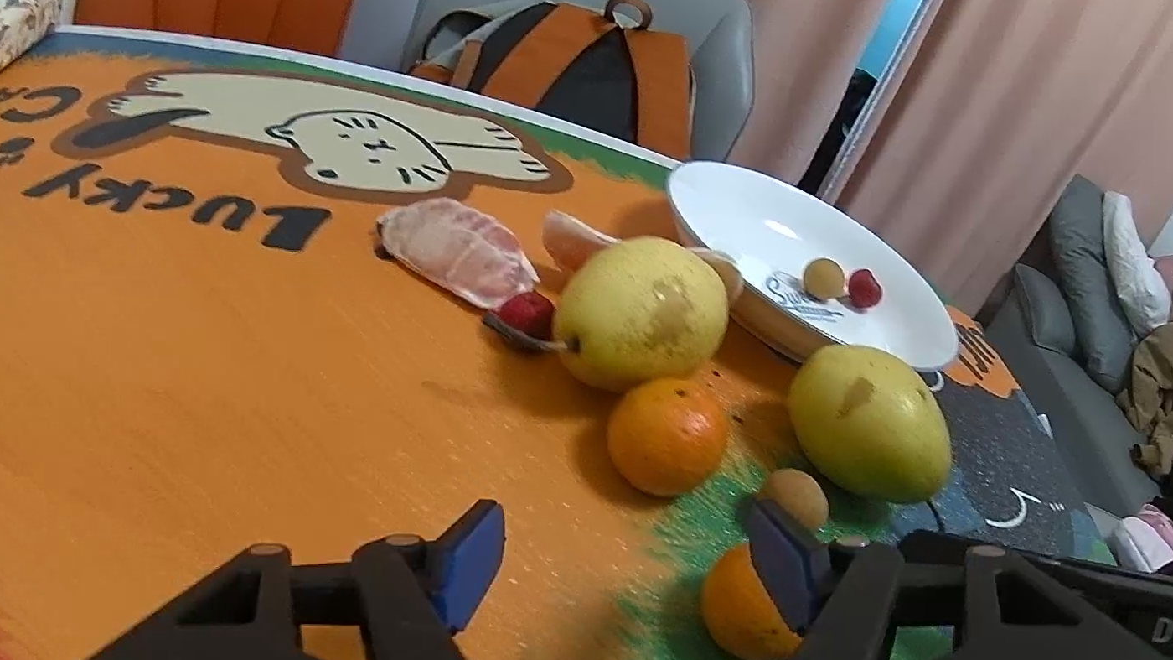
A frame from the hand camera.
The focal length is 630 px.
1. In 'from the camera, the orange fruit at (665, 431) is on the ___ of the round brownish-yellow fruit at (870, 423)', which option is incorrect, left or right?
Right.
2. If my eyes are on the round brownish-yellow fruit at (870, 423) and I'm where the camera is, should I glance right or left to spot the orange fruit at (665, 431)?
Left.
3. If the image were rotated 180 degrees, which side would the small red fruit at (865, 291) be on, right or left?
Left.
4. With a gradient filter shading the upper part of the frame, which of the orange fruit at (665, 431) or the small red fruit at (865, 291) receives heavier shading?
The small red fruit.
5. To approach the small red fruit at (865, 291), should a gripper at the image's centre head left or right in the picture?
Right.
